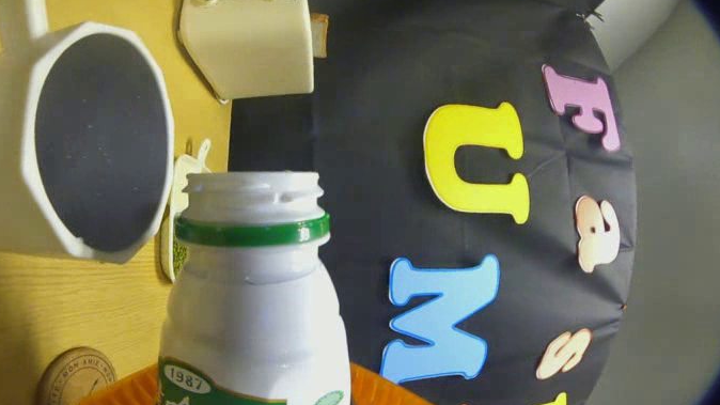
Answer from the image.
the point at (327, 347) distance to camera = 3.3 inches
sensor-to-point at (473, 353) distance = 30.2 inches
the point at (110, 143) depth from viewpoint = 3.9 inches
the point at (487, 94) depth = 34.6 inches
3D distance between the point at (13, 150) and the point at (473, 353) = 36.1 inches
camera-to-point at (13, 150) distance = 1.5 inches
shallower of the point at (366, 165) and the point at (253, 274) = The point at (253, 274)
